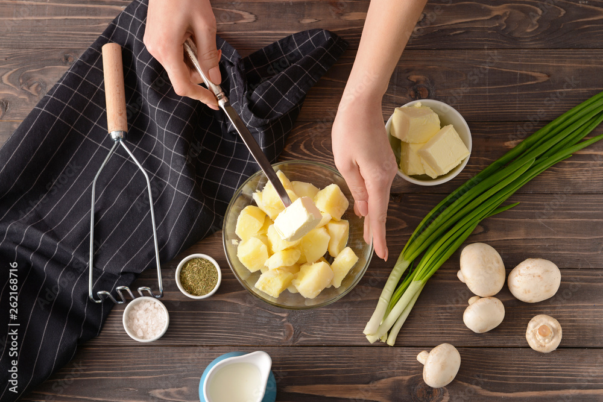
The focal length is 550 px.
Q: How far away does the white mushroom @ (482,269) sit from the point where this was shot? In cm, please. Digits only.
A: 56.7
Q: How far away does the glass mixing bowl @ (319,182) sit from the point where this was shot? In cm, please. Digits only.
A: 59.2
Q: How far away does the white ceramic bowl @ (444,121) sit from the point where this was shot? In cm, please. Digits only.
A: 58.5
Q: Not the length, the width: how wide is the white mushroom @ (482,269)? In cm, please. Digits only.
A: 4.8
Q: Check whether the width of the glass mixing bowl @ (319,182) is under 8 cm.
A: no
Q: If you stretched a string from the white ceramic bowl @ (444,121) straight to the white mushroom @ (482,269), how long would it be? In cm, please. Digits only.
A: 16.1
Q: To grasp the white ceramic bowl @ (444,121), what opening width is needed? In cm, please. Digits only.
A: 9.4
